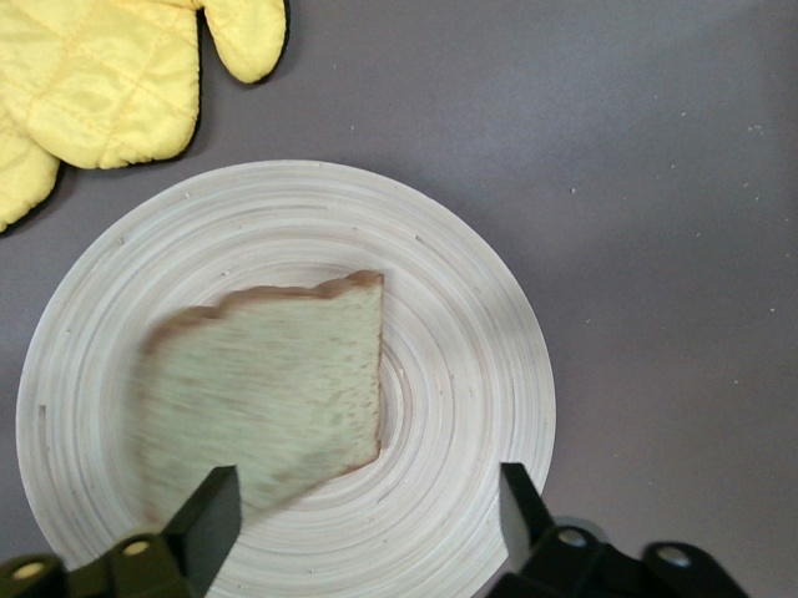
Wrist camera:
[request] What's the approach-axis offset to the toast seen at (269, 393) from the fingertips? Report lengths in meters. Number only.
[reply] 0.106
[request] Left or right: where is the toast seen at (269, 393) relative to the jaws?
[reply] left
